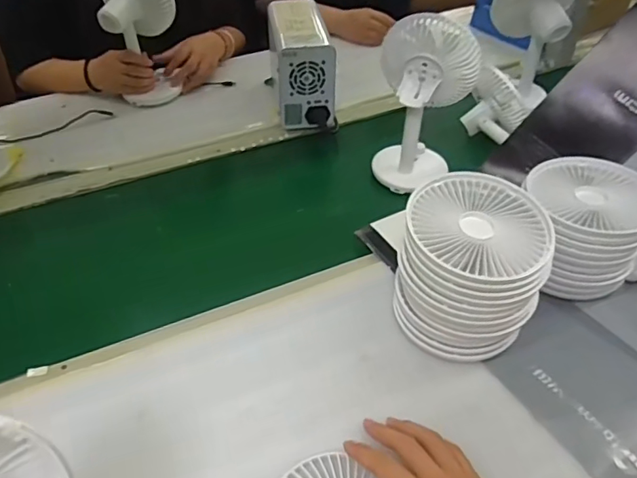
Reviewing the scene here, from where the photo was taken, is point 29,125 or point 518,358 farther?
point 29,125

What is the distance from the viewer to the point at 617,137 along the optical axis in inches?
26.36

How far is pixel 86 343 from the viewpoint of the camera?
806 mm

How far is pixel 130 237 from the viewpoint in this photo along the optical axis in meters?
0.85

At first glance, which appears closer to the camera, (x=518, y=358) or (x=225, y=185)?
(x=518, y=358)

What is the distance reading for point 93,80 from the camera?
0.94 metres

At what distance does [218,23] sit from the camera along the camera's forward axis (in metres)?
1.14

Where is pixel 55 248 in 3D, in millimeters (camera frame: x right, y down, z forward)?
(-400, 14, 767)

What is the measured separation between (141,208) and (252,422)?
491 millimetres

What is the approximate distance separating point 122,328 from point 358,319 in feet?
1.51

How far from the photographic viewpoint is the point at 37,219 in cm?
74.7

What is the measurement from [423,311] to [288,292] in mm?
174

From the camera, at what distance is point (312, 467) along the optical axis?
446 mm

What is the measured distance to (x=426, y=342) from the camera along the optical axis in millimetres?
533

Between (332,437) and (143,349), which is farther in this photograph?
(143,349)

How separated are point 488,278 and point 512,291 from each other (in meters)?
0.03

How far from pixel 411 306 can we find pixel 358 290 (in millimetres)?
97

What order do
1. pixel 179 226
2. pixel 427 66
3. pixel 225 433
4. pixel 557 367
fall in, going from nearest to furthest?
pixel 225 433 < pixel 557 367 < pixel 427 66 < pixel 179 226

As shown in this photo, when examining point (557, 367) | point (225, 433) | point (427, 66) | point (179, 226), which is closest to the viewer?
point (225, 433)

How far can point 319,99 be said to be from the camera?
846 millimetres

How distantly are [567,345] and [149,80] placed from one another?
782 mm

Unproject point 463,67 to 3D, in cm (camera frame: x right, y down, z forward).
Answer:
(18.5, -22.1, 66.8)

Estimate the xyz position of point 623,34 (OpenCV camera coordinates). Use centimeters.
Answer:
(38.3, -25.7, 66.2)
